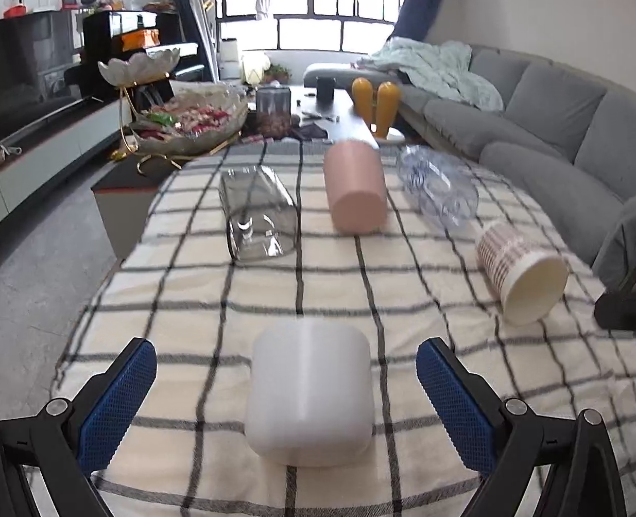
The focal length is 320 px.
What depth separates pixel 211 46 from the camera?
8.883 ft

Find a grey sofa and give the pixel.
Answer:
(547, 118)

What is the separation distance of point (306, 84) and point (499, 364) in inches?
101.39

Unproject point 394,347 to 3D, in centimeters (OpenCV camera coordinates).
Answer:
(5.8, 6.6, 22.5)

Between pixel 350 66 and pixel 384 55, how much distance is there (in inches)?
13.82

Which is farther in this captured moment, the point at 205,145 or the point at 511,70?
the point at 511,70

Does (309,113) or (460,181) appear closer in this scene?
(460,181)

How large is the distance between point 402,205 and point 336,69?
94.80 inches

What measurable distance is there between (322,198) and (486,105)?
1.914 m

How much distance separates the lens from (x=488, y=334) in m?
0.236

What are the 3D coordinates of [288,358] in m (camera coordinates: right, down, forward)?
(-0.014, 0.048, 0.148)

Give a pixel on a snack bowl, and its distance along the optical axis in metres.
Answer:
(186, 124), 0.624 metres

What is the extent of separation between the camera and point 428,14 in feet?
7.974

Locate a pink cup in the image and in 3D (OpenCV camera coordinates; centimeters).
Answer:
(354, 191), at (3.5, -6.4, 30.0)

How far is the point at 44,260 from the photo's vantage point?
954 millimetres

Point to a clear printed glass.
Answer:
[436,191]

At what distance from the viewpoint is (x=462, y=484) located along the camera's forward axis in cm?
14.2

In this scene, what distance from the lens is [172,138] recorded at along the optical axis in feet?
1.827

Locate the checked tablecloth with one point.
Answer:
[207,307]

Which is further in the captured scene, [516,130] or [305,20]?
[305,20]

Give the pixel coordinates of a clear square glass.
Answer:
(256,218)

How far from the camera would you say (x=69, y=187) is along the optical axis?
1434mm

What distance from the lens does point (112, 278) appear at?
254mm
